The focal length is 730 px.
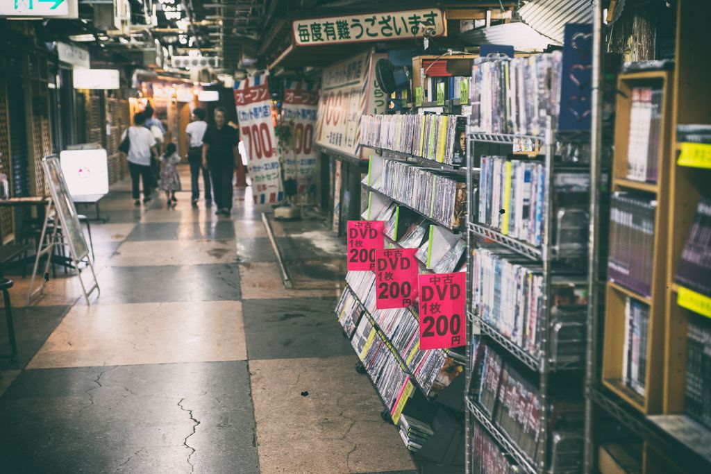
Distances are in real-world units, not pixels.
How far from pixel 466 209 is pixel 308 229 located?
9.09 m

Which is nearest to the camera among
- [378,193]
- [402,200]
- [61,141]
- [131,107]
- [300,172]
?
[402,200]

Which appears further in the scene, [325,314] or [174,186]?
[174,186]

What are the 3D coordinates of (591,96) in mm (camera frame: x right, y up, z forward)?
(896, 533, 2787)

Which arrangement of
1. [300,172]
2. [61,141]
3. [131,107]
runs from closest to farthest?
[300,172] → [61,141] → [131,107]

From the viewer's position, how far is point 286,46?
36.4 feet

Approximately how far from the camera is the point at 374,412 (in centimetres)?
530

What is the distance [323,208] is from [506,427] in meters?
11.7

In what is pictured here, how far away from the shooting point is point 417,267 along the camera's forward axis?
5.08 meters

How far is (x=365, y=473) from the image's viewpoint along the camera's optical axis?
173 inches

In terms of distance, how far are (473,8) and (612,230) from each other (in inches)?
247

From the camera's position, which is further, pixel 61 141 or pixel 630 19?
pixel 61 141

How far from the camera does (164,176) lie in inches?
643

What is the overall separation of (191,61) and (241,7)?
15293 mm

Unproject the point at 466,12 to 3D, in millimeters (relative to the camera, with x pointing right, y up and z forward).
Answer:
(1272, 2584, 8422)

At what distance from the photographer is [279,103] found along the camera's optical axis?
15.8m

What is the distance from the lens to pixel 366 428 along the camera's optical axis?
504 centimetres

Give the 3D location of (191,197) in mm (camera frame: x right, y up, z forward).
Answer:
(-3745, 906, 16797)

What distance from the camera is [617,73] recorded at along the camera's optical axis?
2697 mm

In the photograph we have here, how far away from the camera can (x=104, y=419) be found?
5152mm

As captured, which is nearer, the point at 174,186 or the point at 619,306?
the point at 619,306

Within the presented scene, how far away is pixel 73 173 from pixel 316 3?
5064 mm

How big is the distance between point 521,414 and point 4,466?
3201 millimetres
